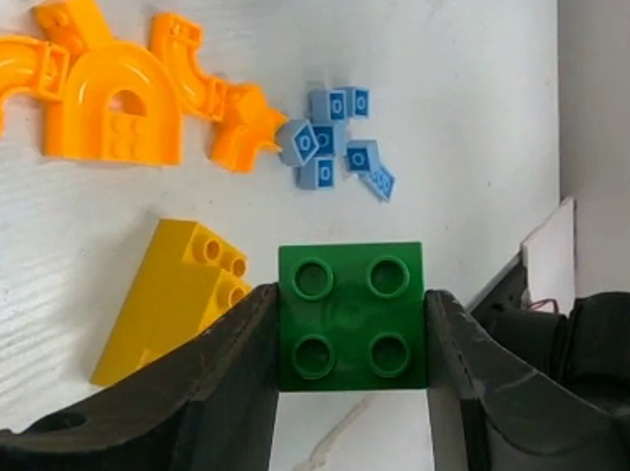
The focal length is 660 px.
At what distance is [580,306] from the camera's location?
47.9cm

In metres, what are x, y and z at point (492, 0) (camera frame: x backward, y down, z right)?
(-0.507, -0.188, 0.141)

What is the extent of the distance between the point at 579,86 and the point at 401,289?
66.2cm

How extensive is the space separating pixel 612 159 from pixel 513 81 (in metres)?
0.23

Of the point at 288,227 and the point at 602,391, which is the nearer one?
the point at 288,227

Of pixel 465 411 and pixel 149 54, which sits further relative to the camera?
pixel 149 54

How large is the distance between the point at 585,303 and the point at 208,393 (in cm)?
44.8

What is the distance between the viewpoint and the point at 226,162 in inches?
10.60

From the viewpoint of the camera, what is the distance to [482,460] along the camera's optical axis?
74mm

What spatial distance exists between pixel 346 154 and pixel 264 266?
0.273ft

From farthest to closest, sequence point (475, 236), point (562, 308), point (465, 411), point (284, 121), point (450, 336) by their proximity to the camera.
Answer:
point (562, 308), point (475, 236), point (284, 121), point (450, 336), point (465, 411)

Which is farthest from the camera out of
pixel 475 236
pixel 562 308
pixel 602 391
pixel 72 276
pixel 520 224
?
pixel 562 308

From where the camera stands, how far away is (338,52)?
0.34m

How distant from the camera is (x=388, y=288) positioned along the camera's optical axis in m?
0.14

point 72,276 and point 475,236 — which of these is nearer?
point 72,276

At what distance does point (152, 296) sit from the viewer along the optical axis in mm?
234

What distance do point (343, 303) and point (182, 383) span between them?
0.184ft

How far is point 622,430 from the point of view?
0.04m

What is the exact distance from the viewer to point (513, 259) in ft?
1.96

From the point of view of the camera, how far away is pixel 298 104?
1.031ft

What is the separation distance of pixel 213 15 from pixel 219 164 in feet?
0.19

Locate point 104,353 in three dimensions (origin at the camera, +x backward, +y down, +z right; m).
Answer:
(-0.234, 0.041, -0.072)

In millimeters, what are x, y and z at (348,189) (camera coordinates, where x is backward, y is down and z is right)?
(-355, -25, 19)
